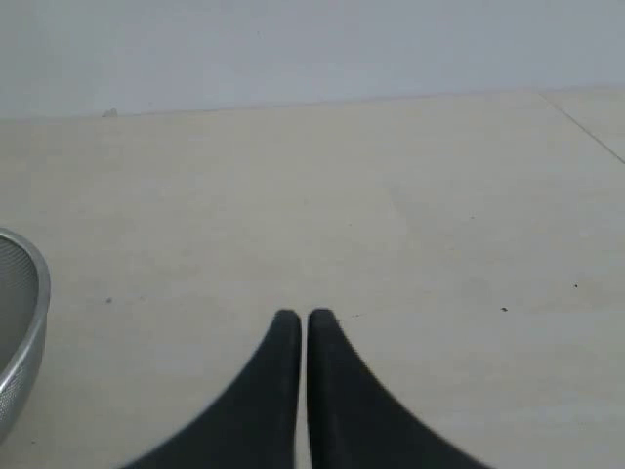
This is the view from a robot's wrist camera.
> what's the gap in depth from the point at (x=382, y=278) to the point at (x=585, y=87)
In centimeters, please.
31.3 cm.
> please estimate depth for the point at (x=587, y=87)
In centimeters, please.
69.4 cm.
> Please determine how far apart the point at (x=382, y=278) and the point at (x=597, y=408) are. In centimeters, please.
16.0 cm.
> the depth at the point at (x=307, y=120) (centimeters)?
63.3 cm.
> camera to the point at (x=610, y=310) distance pls
In centimeters, please.
34.8 cm.
> Taking depth into account, what's the distance between the point at (x=587, y=87) and the point at (x=103, y=333) (centimeters)?
69.8 cm.
